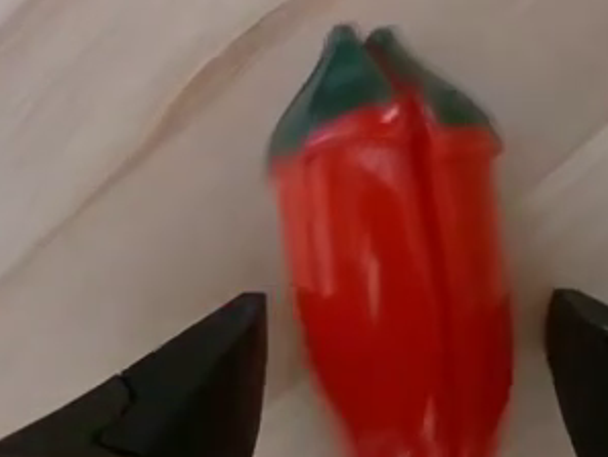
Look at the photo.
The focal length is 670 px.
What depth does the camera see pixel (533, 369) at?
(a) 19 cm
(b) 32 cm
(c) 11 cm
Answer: (c)
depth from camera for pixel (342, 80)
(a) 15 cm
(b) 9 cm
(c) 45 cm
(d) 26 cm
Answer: (b)
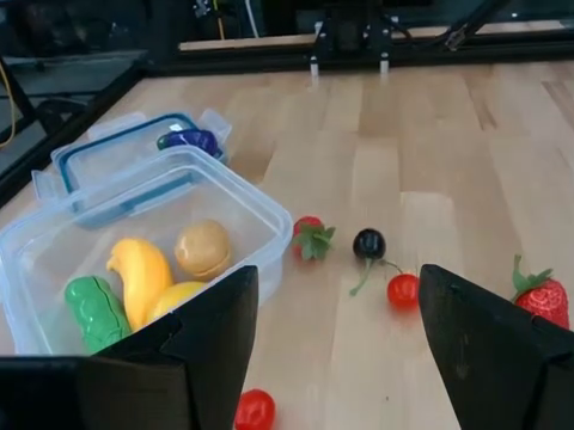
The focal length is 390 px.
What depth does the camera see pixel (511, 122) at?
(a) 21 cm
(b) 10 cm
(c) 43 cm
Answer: (c)
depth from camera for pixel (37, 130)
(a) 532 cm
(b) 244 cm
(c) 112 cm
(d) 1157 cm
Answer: (b)
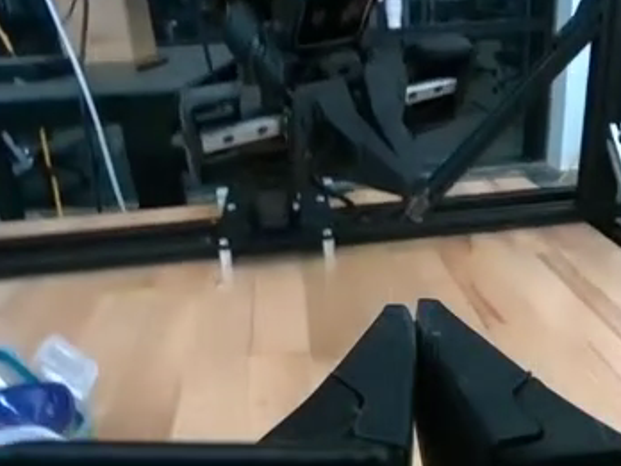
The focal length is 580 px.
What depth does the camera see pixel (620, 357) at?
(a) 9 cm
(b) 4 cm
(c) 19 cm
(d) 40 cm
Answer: (d)
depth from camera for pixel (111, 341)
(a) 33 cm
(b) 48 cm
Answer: (b)
